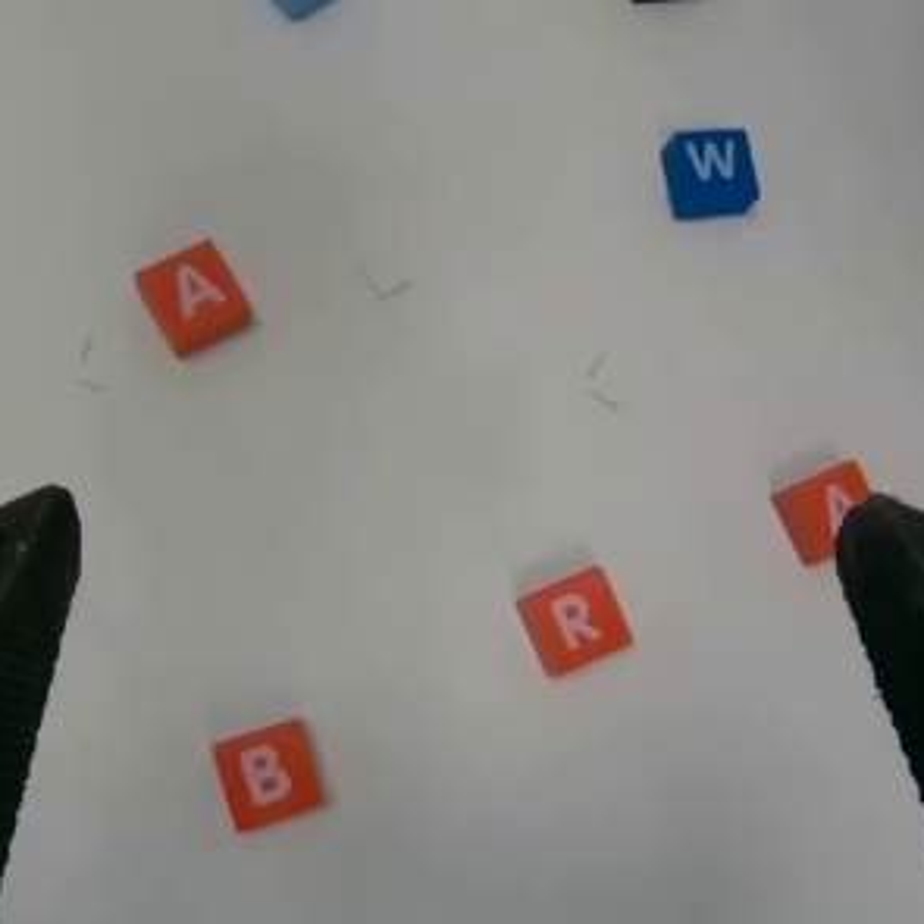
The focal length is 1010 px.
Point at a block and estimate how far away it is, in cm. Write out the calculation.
Location: (192, 295)
Edges: (175, 258), (215, 339)
Span in pixels = √((215 − 175)² + (339 − 258)²) = 90 px
Actual span ≈ 3.1 cm
Distance = focal length × actual span / span in pixels = 1010 × 3.1 / 90 = 34.8 cm
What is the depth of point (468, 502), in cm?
36.2
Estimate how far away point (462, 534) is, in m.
0.360
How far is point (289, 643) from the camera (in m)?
0.344
